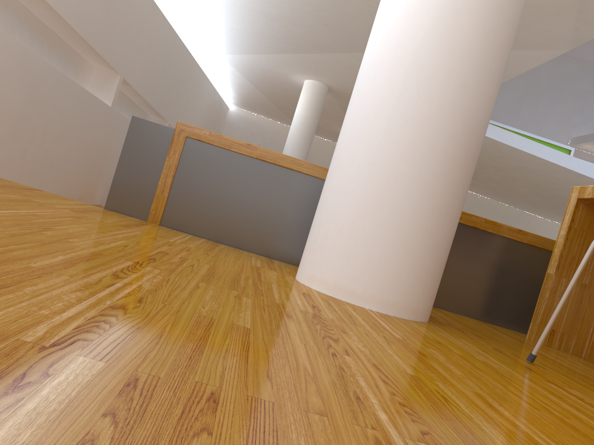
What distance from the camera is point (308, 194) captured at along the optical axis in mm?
2055

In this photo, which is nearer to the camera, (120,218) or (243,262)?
(243,262)

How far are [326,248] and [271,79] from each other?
816 centimetres

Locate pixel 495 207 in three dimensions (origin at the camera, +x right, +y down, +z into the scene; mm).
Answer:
(5164, -386, 13410)

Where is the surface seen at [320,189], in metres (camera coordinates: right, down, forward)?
(0.09, -0.13, 2.06)

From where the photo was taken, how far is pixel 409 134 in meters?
1.40

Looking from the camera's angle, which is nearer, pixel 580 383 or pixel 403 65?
pixel 580 383

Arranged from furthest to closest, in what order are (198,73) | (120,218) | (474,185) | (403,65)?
(474,185) > (198,73) > (120,218) > (403,65)

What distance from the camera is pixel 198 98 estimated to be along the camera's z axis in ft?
25.4

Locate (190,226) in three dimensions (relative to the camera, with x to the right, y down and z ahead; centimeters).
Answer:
(-42, 1, 202)

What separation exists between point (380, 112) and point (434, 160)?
0.20 meters

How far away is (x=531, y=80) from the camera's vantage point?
13394 millimetres

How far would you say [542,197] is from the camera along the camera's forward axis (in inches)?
447

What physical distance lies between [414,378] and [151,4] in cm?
421

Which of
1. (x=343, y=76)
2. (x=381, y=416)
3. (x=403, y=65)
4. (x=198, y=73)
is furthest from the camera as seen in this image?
(x=343, y=76)

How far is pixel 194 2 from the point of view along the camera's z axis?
6.17 m

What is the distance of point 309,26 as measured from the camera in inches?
254

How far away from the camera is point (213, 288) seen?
992 mm

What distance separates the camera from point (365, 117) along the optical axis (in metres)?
1.47

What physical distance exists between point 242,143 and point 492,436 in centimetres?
159

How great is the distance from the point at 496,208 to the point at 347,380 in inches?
543

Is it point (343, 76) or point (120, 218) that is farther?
point (343, 76)

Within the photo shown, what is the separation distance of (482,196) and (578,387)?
1296 centimetres
